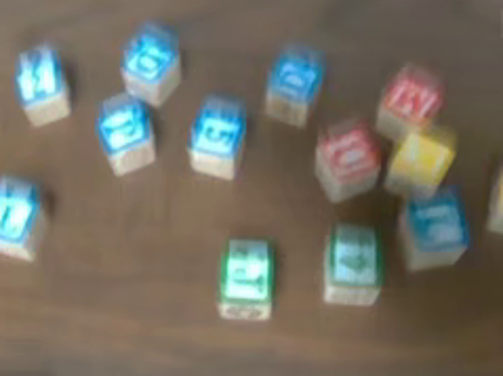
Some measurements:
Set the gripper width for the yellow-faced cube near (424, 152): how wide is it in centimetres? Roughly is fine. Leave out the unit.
3

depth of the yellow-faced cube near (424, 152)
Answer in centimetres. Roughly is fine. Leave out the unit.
42

